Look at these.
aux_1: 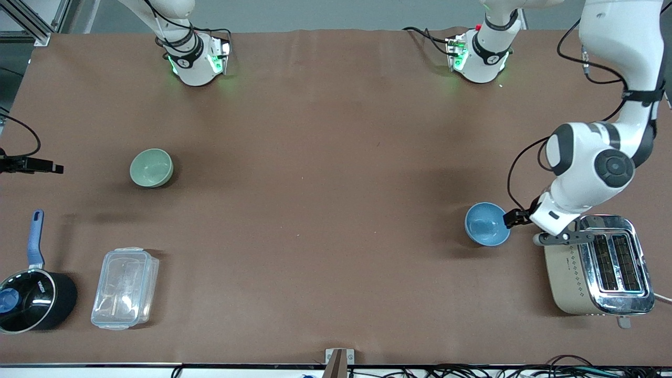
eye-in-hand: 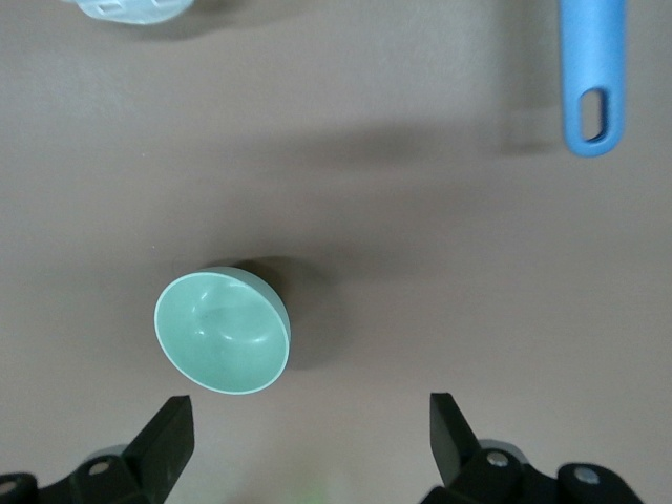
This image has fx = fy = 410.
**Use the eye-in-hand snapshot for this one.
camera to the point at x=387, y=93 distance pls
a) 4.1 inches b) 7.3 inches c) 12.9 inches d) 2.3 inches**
c

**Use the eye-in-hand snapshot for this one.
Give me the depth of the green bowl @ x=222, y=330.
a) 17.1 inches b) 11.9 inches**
a

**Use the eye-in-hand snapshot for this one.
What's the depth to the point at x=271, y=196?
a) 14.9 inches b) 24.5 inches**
a

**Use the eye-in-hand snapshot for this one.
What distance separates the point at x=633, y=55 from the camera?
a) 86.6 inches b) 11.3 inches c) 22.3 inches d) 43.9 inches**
b

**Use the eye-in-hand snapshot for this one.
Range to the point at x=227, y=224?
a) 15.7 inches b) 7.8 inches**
a

